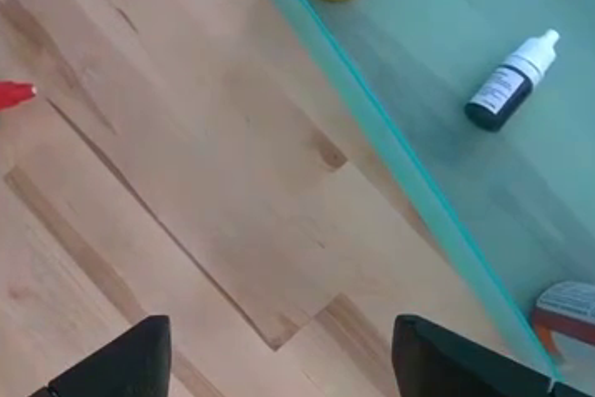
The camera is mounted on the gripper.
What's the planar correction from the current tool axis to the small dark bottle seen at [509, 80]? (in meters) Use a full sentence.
The sideways and vertical offset from the gripper's axis to the small dark bottle seen at [509, 80] is 0.103 m to the right and 0.044 m up.
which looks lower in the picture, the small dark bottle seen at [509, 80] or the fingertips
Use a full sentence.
In the picture, the fingertips appear lower than the small dark bottle seen at [509, 80].
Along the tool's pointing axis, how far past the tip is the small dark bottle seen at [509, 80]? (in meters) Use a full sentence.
The axial distance from the jaws to the small dark bottle seen at [509, 80] is 0.147 m.
